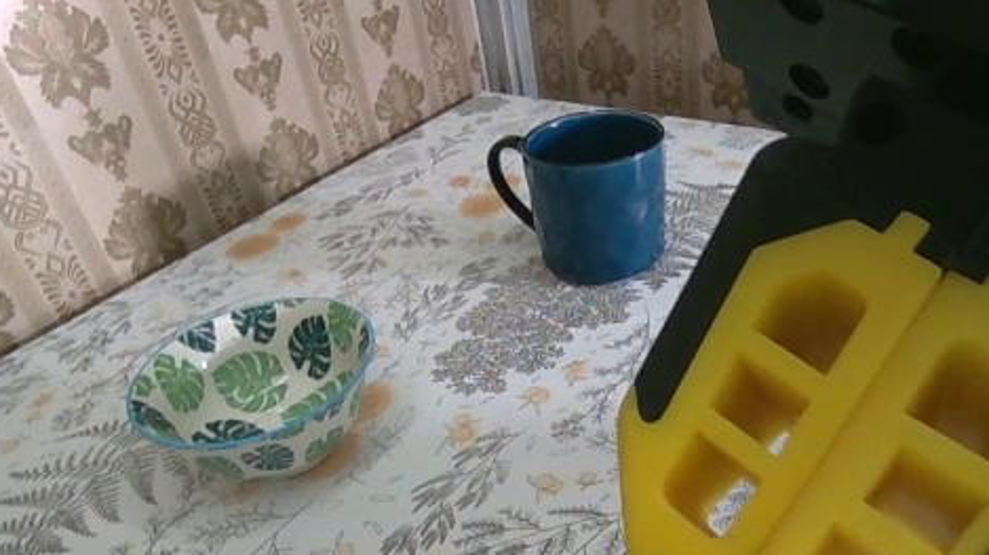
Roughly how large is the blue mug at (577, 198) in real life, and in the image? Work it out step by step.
True size ≈ 11.3 cm
Edges: (573, 114), (582, 283)
Apparent size = √((582 − 573)² + (283 − 114)²) = 169 px
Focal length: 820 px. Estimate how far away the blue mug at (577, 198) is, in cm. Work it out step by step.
Depth = focal length × true size ÷ apparent size = 820 × 11.3 ÷ 169 = 54.8 cm
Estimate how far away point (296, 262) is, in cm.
60.4
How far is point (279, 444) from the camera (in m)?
0.374
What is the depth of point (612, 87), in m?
0.839
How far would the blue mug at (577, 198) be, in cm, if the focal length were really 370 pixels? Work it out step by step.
Depth = focal length × true size ÷ apparent size = 370 × 11.3 ÷ 169 = 24.7 cm
